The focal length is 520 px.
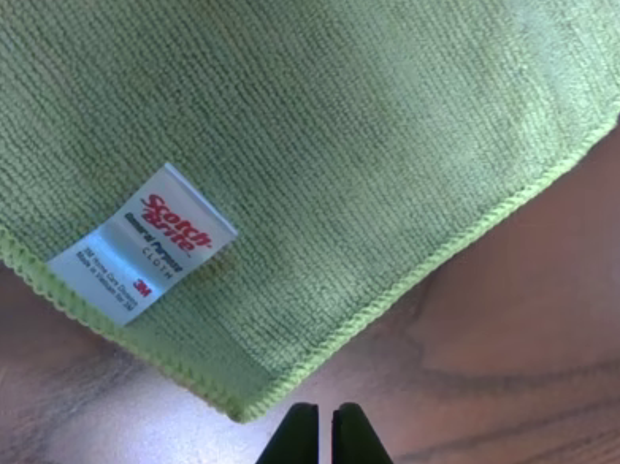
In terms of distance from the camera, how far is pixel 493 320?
0.147m

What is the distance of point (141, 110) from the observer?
11.1 centimetres

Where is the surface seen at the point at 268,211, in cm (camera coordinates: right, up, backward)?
(-1.0, 0.5, -12.1)

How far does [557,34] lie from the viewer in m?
0.138

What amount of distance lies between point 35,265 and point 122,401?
42 mm

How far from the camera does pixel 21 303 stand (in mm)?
116

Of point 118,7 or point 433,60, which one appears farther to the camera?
point 433,60

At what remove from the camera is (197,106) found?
11.4cm

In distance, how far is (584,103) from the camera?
14.3cm

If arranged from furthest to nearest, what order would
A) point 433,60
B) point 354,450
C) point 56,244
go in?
point 433,60
point 56,244
point 354,450

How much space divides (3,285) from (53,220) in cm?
2.3

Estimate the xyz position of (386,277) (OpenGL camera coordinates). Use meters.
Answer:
(0.020, -0.012, -0.131)

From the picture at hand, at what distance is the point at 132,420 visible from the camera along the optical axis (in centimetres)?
12.5

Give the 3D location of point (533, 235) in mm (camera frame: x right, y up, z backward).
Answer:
(64, -1, -147)

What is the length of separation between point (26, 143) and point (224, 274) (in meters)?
0.048

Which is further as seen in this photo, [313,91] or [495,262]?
[495,262]

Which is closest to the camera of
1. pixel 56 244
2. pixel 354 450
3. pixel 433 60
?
pixel 354 450

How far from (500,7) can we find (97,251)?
0.376 ft

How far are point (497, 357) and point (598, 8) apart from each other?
0.335ft

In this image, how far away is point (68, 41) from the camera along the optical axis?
0.105 meters

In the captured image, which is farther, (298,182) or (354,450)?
(298,182)

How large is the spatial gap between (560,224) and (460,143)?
0.042 m

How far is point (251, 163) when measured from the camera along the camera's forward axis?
119 millimetres
